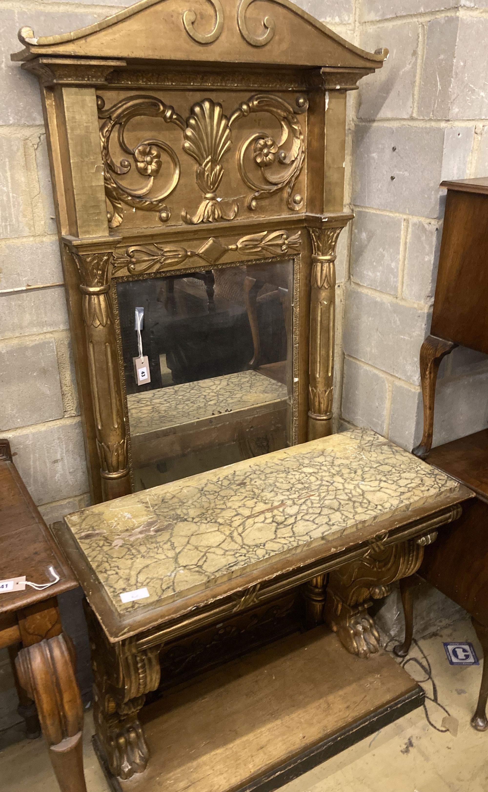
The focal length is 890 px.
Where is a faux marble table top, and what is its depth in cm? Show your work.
Location: (249, 515)
Edges: (87, 559), (439, 470)
Span in the image = √((439 − 87)² + (559 − 470)²) = 363 px
Actual span ≈ 95.7 cm
Depth = focal length × actual span ÷ span in the image = 890 × 95.7 ÷ 363 = 234.6 cm
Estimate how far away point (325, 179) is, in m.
2.50
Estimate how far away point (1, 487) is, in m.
2.26
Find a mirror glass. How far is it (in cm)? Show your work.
Location: (207, 368)
Edges: (175, 479), (235, 267)
Span in the image = √((235 − 175)² + (479 − 267)²) = 220 px
Actual span ≈ 63.7 cm
Depth = focal length × actual span ÷ span in the image = 890 × 63.7 ÷ 220 = 257.7 cm
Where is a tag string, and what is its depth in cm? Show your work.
Location: (139, 336)
Edges: (138, 314), (141, 362)
Span in the image = √((141 − 138)² + (362 − 314)²) = 48 px
Actual span ≈ 13.1 cm
Depth = focal length × actual span ÷ span in the image = 890 × 13.1 ÷ 48 = 242.9 cm
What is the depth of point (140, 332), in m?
2.42
